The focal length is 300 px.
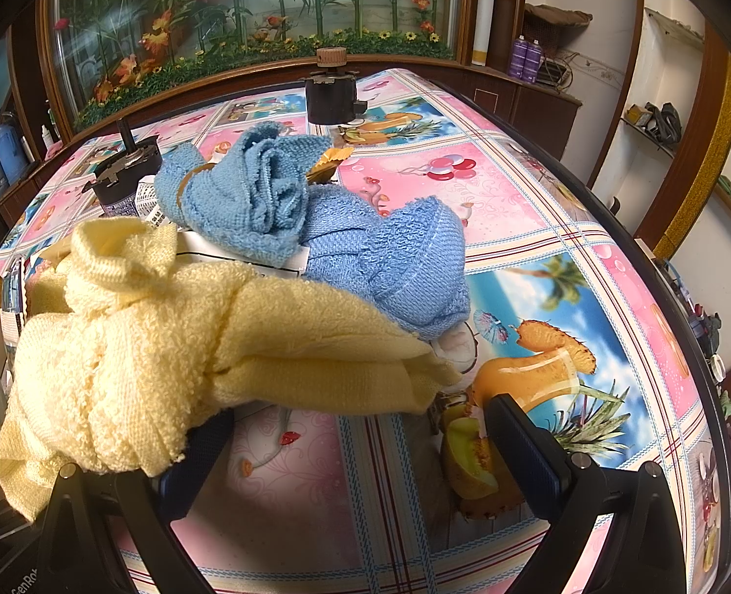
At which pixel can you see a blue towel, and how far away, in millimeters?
(325, 232), 109 millimeters

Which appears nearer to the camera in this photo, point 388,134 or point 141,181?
point 141,181

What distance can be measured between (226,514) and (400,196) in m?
0.21

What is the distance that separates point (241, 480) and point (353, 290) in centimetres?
8.4

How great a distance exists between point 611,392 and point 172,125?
2.005 feet

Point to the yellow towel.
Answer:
[168,340]

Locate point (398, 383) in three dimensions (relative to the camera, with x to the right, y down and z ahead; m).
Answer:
(0.010, 0.025, 0.084)

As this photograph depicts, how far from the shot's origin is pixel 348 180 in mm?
217

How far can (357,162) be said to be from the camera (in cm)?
23.8

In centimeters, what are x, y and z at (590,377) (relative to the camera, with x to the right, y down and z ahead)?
(11.0, 3.8, 11.3)

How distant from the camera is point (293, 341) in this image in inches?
2.60

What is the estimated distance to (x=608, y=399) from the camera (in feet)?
0.34

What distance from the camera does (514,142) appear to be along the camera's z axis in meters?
0.24

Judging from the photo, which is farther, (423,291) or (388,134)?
(388,134)

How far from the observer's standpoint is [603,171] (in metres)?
0.81

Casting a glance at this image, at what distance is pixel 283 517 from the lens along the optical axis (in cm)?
8.4

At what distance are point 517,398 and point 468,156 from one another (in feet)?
0.67

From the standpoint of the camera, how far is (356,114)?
32.4 centimetres

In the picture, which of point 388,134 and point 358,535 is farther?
point 388,134
